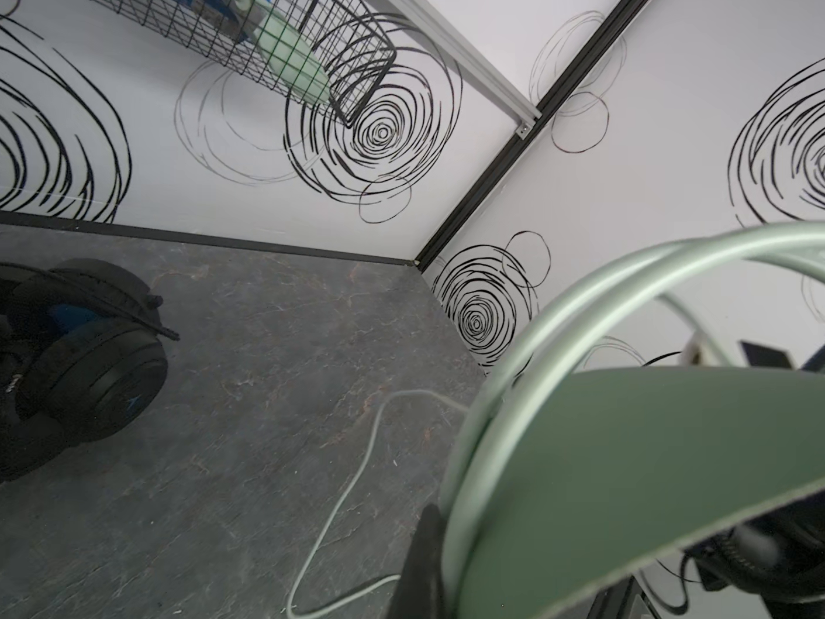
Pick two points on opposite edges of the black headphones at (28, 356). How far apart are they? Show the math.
Physical size: about 16.5 cm
Edges: (15, 264), (44, 462)
Size in the image = sqrt((44 - 15)^2 + (462 - 264)^2) = 200 px
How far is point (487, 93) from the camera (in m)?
0.728
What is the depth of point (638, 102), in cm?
74.7
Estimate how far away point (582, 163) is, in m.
0.807
